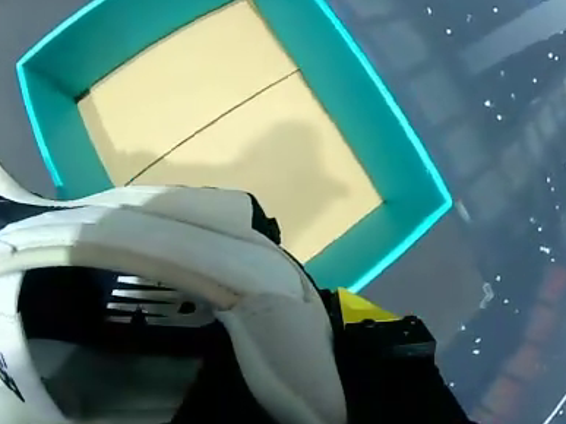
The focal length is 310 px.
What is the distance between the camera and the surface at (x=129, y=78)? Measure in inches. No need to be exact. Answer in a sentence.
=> The camera sees the surface at (x=129, y=78) at a depth of 14 inches.
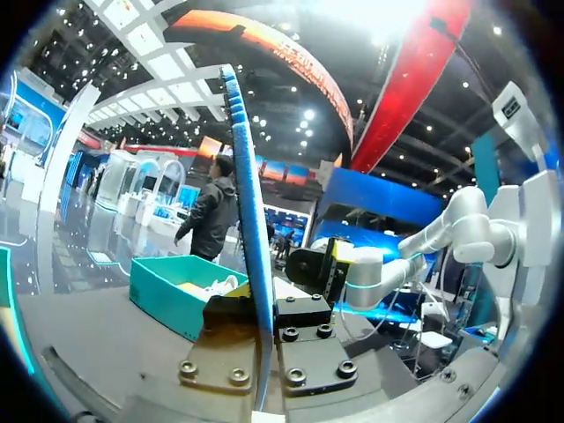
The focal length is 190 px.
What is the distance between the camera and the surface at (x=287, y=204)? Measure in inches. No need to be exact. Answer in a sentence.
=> The camera sees the surface at (x=287, y=204) at a depth of 266 inches.
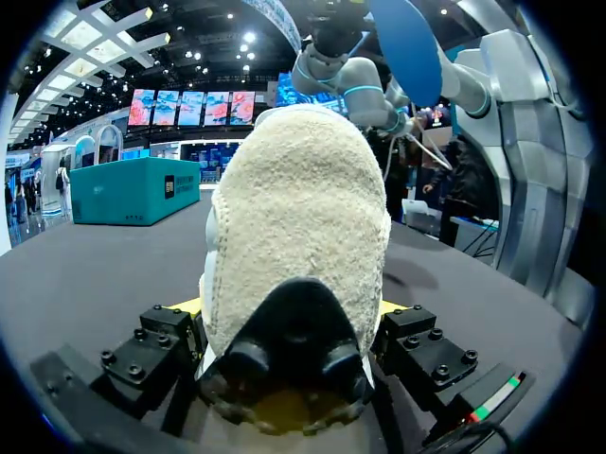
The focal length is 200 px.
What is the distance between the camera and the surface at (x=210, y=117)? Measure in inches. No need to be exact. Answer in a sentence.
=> The camera sees the surface at (x=210, y=117) at a depth of 186 inches.
